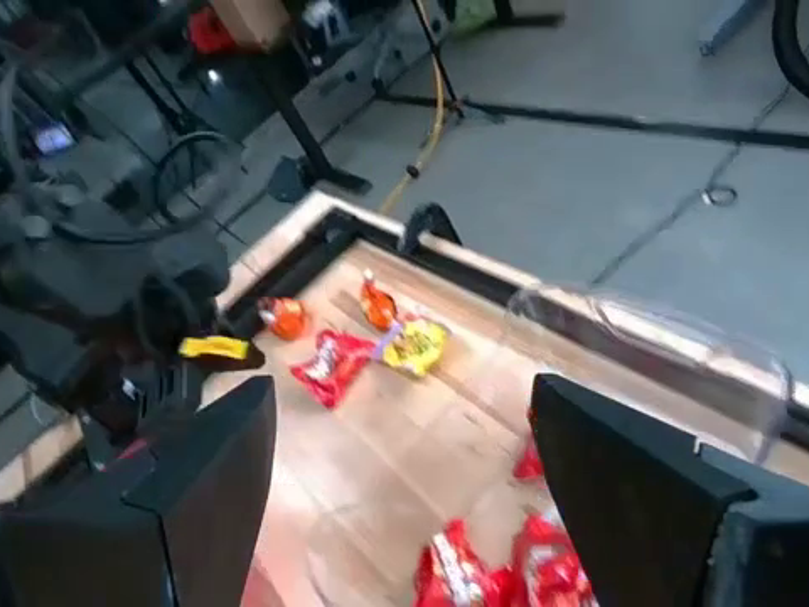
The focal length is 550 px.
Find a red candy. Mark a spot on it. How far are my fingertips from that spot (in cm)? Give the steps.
Where the fingertips would meet: at (412, 396), depth ~ 10.9 cm
Red candy: at (327, 373), depth ~ 57.1 cm
Forward = object depth - fingertip depth = 57.1 - 10.9 = 46.2 cm
Right of the fingertips ~ -4.4 cm
Down from the fingertips ~ 5.4 cm
Straight-line distance = sqrt(forward**2 + right**2 + down**2) = sqrt(46.2**2 + (-4.4)**2 + 5.4**2) = 46.7 cm
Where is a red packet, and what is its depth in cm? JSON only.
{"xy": [455, 580], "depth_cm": 33.5}
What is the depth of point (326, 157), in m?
2.772
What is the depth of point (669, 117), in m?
1.921
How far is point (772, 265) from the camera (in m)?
1.369
